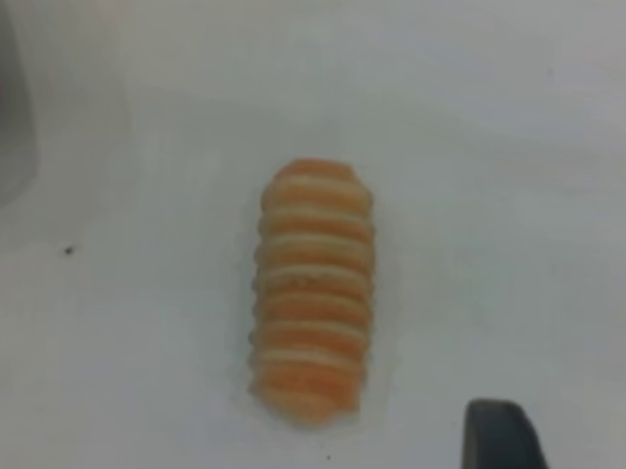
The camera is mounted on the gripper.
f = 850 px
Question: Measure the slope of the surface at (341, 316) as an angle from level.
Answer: 22°

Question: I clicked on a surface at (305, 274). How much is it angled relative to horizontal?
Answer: 2°

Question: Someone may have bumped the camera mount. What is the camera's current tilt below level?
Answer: 61°

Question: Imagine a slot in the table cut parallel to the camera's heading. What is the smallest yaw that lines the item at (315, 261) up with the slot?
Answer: 5°

